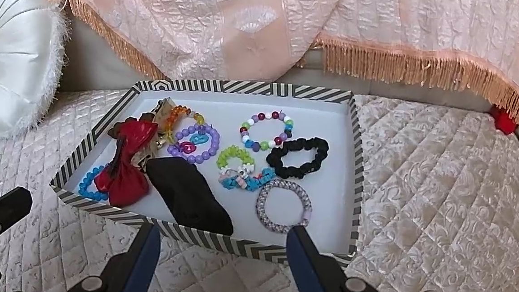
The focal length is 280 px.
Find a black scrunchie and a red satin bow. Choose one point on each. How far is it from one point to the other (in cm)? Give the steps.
Black scrunchie: pixel (276, 154), depth: about 30.1 cm
Red satin bow: pixel (124, 183), depth: about 28.9 cm
Difference across the image: about 17.0 cm
Depth difference = 30.1 - 28.9 = 1.2 cm
Distance = sqrt(difference across the image^2 + depth difference^2) = sqrt(17.0^2 + 1.2^2) = 17.0 cm
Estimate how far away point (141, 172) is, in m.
0.298
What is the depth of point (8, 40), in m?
0.379
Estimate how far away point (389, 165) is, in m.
0.272
